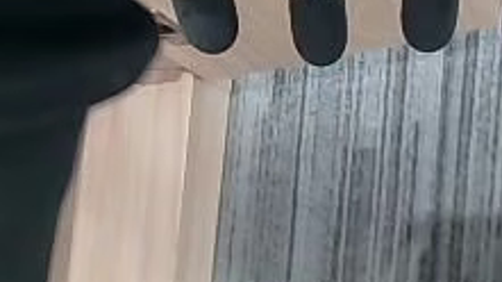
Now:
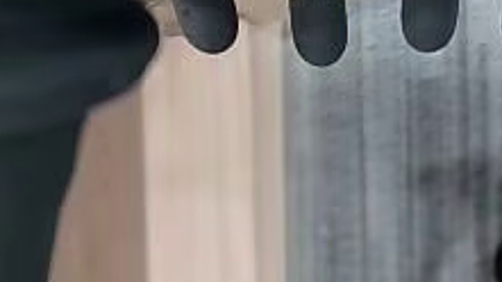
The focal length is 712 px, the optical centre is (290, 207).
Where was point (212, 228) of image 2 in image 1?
[136, 269]
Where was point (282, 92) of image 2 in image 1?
[224, 148]
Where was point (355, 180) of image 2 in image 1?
[284, 237]
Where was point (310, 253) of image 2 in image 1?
out of view
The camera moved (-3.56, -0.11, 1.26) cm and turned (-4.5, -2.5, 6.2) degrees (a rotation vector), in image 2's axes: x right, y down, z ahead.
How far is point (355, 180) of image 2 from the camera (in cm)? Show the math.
In image 1: (284, 237)
Lens distortion: small
Without the rotation = (284, 237) rotated by (4.5, 2.5, -6.2) degrees = (315, 180)
Disparity in x = 315 − 355 = -40 px
Pixels from centre = 315 − 290 = 25 px
Depth = (focal length × move right − pixels from centre × move ahead) / disparity = (712 × (-3.56) − 25 × 1.26) / (-40) = (-2534.72 − 31.5) / (-40) = -2566.22 / (-40) = 64.2 cm
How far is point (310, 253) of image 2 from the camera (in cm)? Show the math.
In image 1: out of view, so can't triangulate
Depth by eye ≈ 66.5 cm
